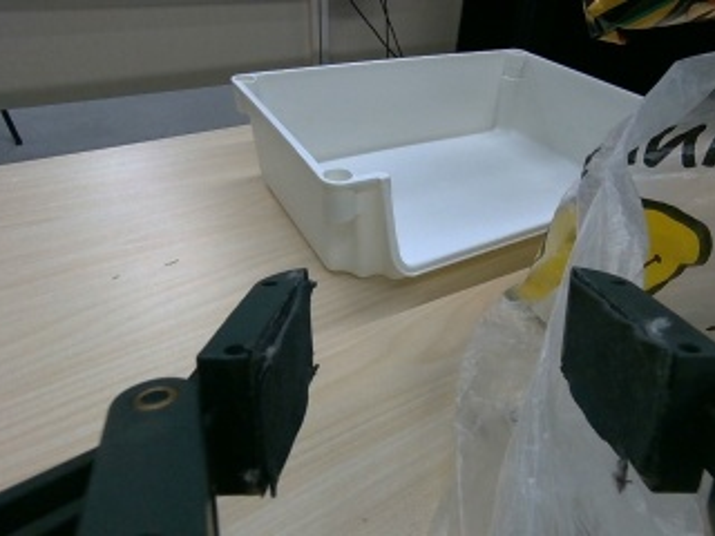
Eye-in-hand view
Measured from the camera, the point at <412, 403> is twenty-four centimetres away.
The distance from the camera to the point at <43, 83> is one hundred thirty-two centimetres.
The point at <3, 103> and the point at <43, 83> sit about eleven centimetres from each other.
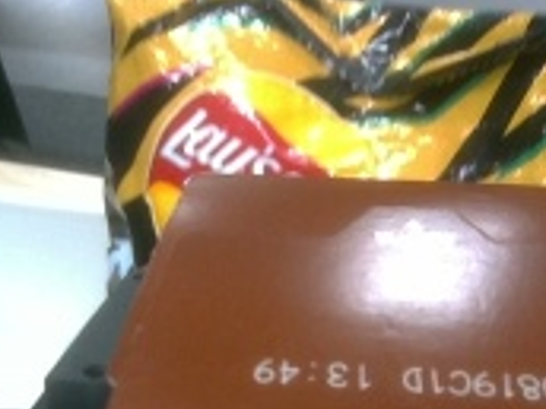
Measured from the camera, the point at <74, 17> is two hundred twenty-one centimetres away.
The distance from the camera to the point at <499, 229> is nine centimetres.
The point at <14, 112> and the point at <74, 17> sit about ninety-six centimetres from each other.
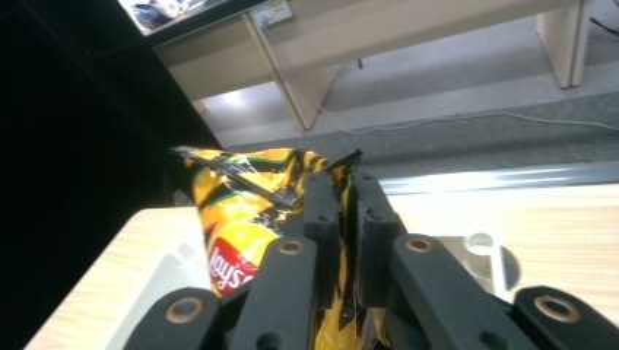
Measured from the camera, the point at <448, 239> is twenty-one centimetres away.
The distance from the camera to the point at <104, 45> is one hundred nine centimetres.
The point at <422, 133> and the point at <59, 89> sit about one hundred forty centimetres from each other.
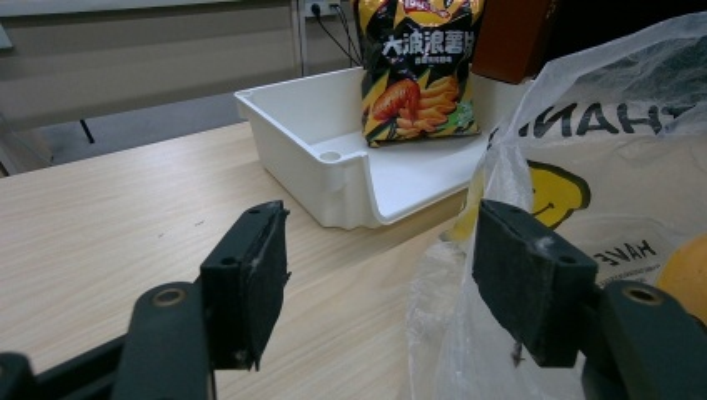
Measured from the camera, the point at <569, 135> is twenty-three centimetres away.
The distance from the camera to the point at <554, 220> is twenty-six centimetres.
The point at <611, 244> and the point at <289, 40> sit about one hundred fifty-six centimetres from each other.
